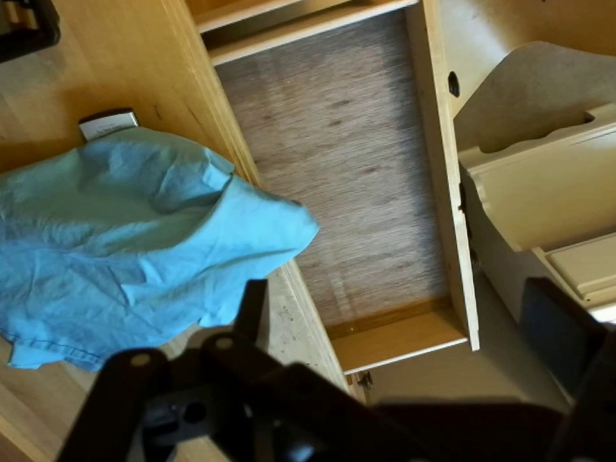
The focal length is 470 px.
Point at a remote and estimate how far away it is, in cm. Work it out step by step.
Position in the image: (110, 123)
Opposite edges: (80, 131), (134, 114)
Size in pixels = sqrt((134 - 80)^2 + (131 - 114)^2) = 57 px
Physical size: about 5.2 cm
Depth = focal length * physical size / size in pixels = 470 * 5.2 / 57 = 42.9 cm
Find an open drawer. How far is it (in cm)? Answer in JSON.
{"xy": [338, 161], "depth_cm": 62.5}
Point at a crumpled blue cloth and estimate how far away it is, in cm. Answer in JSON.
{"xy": [119, 237], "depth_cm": 43.8}
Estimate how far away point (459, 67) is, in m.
0.71
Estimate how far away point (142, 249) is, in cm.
43.4
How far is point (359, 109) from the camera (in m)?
0.59
